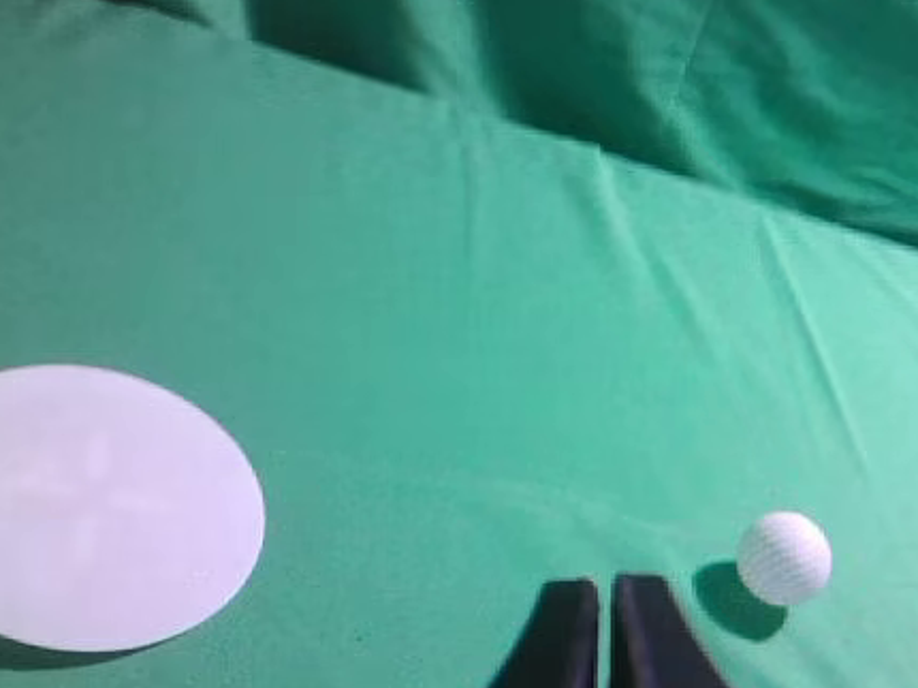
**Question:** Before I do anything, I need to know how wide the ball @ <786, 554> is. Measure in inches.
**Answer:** Approx. 1.5 inches.

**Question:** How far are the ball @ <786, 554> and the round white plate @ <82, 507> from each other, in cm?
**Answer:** Approx. 26.5 centimetres.

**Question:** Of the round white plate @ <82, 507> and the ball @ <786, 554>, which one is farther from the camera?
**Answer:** The ball.

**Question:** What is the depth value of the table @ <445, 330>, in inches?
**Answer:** Approx. 20.3 inches.

